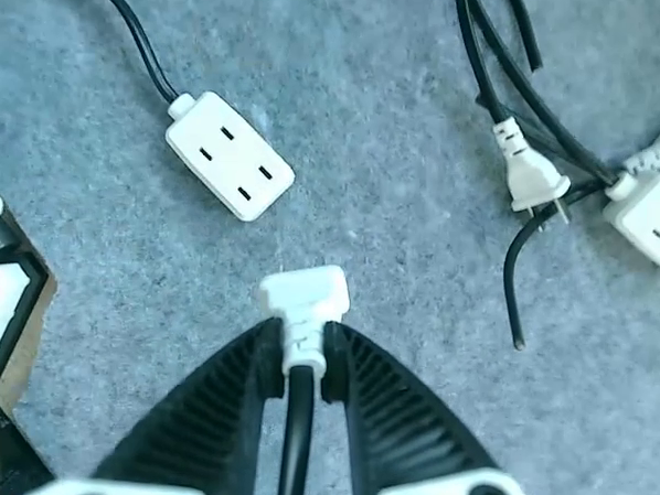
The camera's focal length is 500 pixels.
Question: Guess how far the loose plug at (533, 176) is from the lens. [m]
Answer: approx. 0.211 m

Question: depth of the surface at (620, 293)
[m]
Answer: approx. 0.233 m

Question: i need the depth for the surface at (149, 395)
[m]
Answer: approx. 0.221 m

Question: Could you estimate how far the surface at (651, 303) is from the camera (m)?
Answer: approx. 0.234 m

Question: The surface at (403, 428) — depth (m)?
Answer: approx. 0.091 m

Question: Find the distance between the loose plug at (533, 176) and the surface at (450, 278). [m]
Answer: approx. 0.056 m

